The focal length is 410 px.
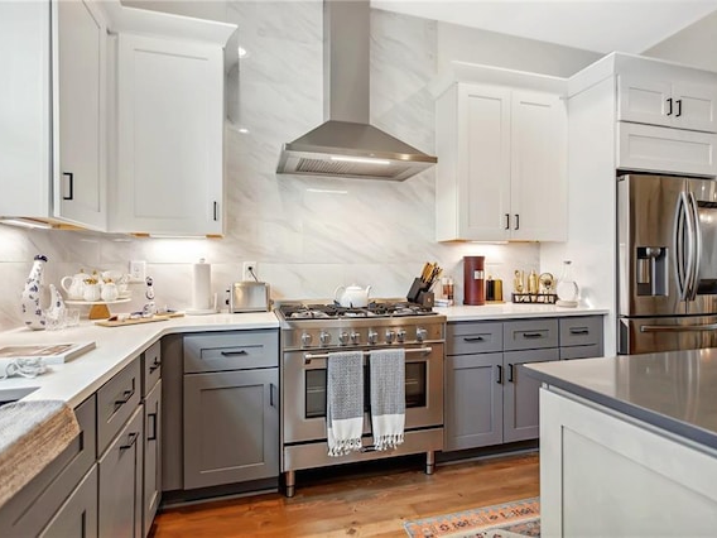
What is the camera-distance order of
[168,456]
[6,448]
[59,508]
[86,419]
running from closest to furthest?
[6,448], [59,508], [86,419], [168,456]

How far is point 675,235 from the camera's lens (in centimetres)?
272

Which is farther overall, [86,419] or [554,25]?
[554,25]

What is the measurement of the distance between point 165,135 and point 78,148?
58 centimetres

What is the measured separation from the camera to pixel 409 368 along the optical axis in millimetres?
2329

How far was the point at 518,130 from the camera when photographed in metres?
2.98

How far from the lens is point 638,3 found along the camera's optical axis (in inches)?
118

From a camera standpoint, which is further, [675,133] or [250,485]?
[675,133]

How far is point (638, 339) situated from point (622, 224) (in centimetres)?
75

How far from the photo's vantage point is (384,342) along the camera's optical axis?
2.26 m

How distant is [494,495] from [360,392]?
90cm

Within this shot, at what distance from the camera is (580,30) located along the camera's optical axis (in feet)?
10.8

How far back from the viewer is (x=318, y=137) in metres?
2.38

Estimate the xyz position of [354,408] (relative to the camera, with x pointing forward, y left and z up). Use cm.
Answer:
(216, 2, -74)

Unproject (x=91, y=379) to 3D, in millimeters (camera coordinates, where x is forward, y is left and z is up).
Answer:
(1089, 713, -295)

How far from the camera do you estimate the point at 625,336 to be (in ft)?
8.73

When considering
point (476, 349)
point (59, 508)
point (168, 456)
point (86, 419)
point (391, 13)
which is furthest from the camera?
point (391, 13)

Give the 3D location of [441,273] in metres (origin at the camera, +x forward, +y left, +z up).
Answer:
(3.08, -0.62, -0.03)

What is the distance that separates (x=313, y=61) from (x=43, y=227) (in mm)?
1954

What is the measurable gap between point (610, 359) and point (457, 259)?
1993 millimetres

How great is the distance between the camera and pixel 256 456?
2.09 m

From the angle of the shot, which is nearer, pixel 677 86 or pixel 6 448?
pixel 6 448

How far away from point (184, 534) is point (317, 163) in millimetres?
2065
